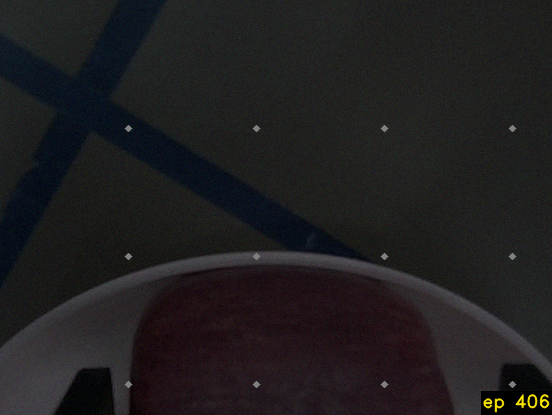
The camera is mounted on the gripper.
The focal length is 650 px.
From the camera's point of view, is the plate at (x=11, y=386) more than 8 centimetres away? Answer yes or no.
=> Yes
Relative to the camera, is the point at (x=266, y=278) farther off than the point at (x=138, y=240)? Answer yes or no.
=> No
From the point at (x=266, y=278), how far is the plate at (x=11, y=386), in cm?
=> 8.0
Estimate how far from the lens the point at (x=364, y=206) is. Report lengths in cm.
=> 17.6
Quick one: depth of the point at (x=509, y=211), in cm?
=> 17.9
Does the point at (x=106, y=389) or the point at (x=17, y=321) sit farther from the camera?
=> point at (x=17, y=321)
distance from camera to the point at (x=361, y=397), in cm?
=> 12.0
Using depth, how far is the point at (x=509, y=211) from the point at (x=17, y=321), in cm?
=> 14.1
